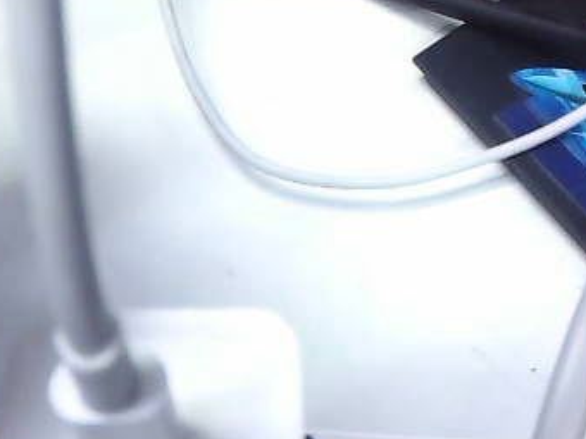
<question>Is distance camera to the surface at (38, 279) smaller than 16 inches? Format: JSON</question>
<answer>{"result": true}</answer>
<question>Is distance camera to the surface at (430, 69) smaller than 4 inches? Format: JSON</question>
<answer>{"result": false}</answer>
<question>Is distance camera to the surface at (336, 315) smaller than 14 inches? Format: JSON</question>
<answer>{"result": true}</answer>
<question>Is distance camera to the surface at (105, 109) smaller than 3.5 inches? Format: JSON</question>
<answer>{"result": false}</answer>
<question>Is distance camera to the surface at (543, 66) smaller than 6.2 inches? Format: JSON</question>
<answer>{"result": false}</answer>
